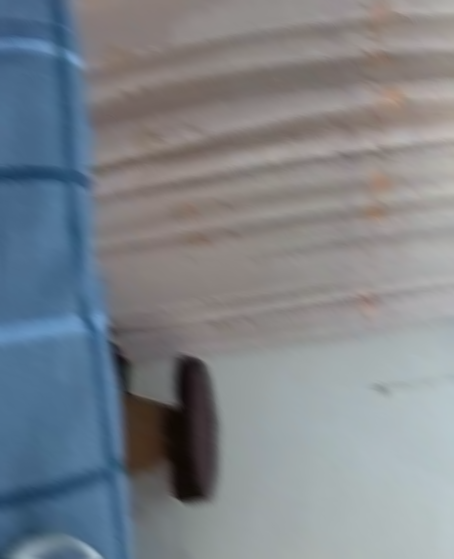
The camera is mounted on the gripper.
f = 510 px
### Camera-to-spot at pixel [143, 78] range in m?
1.31 meters

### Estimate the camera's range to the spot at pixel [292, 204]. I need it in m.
1.77 meters

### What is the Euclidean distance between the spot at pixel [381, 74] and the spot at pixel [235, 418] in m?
1.79 meters

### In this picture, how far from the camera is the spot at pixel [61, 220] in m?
0.32 meters

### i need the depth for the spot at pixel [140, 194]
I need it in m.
1.65 meters

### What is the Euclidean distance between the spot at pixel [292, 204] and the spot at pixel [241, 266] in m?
0.44 meters

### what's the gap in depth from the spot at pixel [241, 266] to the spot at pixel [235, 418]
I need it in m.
0.40 meters

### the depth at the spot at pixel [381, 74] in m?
1.34 meters

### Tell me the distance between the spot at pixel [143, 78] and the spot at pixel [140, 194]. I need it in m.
0.45 meters

